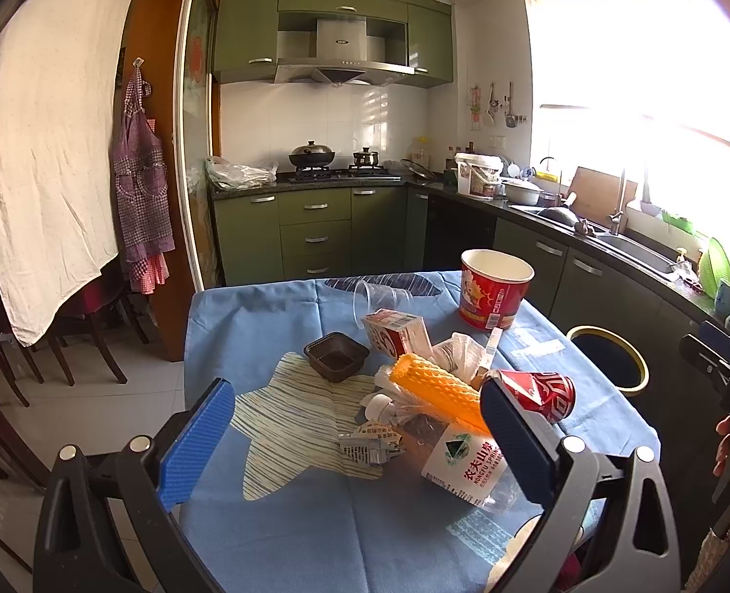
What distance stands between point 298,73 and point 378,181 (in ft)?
3.252

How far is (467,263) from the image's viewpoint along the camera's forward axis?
1.517 feet

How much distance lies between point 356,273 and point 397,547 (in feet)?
6.437

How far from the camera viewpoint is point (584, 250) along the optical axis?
789 mm

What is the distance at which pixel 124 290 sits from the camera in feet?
4.106

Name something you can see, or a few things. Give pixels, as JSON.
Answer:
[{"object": "window", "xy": [650, 79]}]

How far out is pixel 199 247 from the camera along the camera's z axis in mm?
1299

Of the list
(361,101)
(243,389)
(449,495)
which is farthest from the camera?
(361,101)

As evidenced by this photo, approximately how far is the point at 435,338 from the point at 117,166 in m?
1.290

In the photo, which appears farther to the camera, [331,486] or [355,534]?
[331,486]

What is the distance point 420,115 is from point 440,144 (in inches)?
14.74

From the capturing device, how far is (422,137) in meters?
2.306

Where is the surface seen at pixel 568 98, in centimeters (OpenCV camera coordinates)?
(116.8, -112.5, 111.2)

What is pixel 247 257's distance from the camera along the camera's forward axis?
70.86 inches

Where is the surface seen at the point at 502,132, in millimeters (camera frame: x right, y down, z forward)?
(923, -1090, 1610)

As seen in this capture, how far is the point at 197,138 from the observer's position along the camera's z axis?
1.251 metres

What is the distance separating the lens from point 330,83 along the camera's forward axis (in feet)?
6.139

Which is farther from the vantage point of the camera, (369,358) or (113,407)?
(113,407)
